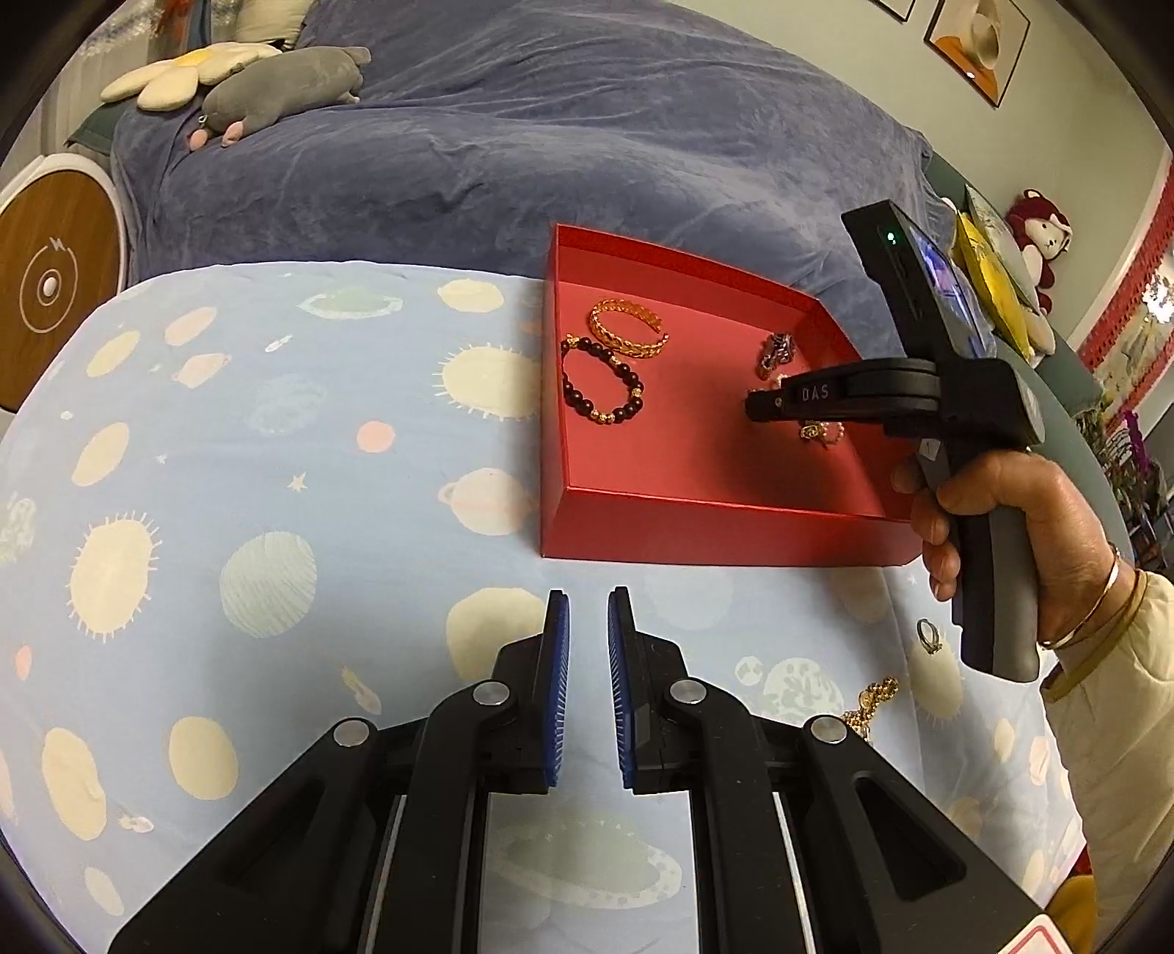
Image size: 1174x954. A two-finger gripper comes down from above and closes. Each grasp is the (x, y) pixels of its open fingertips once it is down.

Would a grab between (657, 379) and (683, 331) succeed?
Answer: No

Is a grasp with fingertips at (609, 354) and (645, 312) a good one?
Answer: Yes

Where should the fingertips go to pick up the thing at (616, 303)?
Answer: [[575, 311], [678, 350]]

